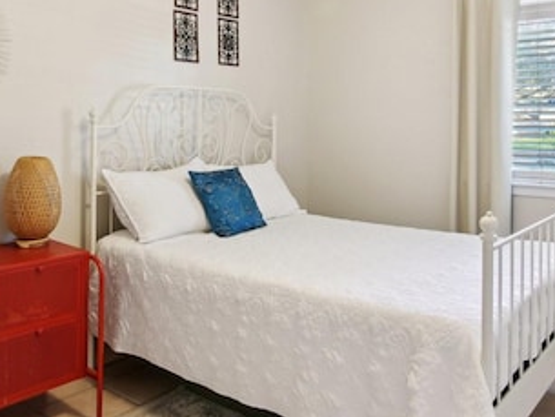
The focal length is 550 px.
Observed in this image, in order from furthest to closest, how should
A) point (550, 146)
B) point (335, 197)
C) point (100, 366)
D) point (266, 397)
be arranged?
point (335, 197) → point (550, 146) → point (100, 366) → point (266, 397)

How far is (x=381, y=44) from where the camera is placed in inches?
150

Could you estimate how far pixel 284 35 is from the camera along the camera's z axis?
4.00 metres

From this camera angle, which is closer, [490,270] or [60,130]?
[490,270]

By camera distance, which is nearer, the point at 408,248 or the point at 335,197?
the point at 408,248

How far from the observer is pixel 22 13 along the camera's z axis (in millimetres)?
2539

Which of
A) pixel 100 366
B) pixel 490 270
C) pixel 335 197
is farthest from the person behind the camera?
pixel 335 197

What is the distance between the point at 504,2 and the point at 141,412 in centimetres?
297

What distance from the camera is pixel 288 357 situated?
206 centimetres

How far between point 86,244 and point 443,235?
1.87 m

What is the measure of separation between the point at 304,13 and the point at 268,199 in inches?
66.6

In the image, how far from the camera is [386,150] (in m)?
3.89

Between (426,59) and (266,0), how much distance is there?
3.96ft

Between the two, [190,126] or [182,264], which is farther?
[190,126]

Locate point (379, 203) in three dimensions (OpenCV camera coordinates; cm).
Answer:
(73, -5, 397)

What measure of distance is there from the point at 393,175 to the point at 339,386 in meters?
2.20

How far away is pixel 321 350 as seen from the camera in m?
1.96

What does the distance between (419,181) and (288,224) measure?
111 cm

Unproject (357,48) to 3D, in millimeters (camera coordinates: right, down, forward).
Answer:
(589, -1183, 3929)

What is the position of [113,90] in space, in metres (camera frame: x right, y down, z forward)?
(-0.89, -0.65, 2.96)

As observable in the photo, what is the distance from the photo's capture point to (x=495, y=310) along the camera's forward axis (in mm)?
1734

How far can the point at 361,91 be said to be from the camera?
3956mm

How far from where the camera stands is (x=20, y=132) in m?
2.61
